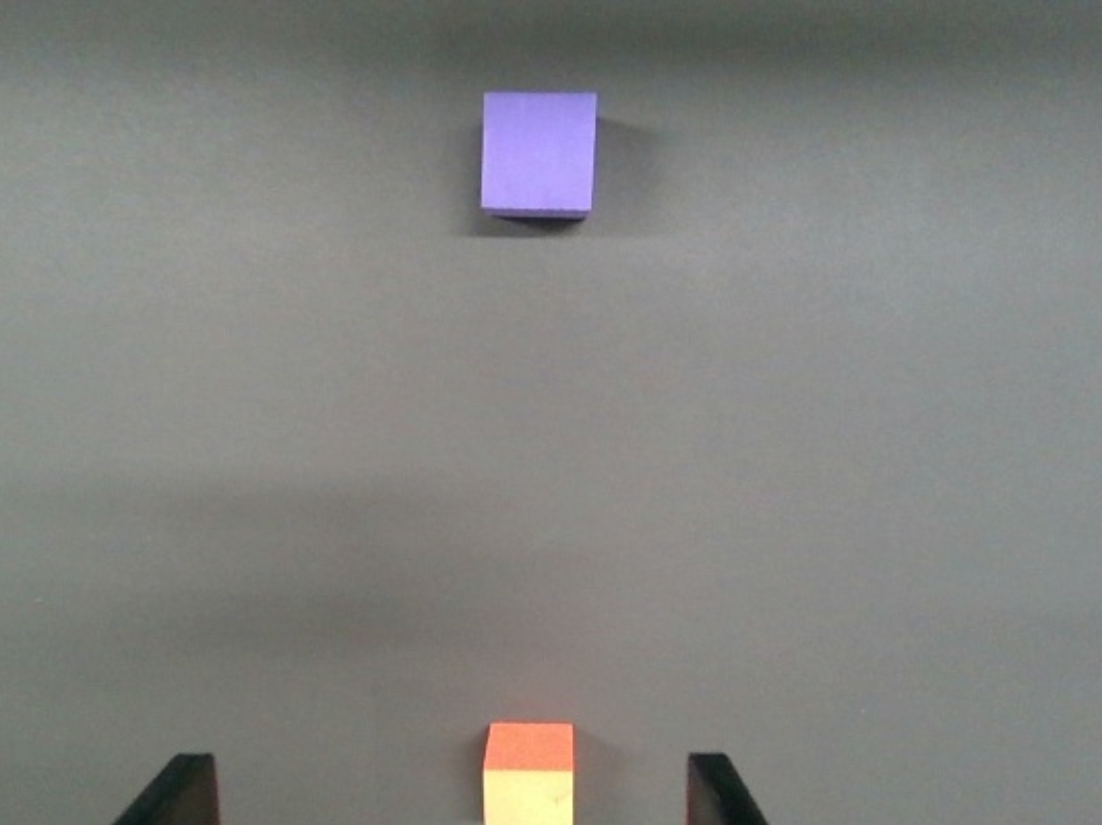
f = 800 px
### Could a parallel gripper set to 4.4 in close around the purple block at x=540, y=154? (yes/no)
Yes

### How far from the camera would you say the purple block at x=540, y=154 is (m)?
0.434 m

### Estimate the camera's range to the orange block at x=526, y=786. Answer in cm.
53.5 cm

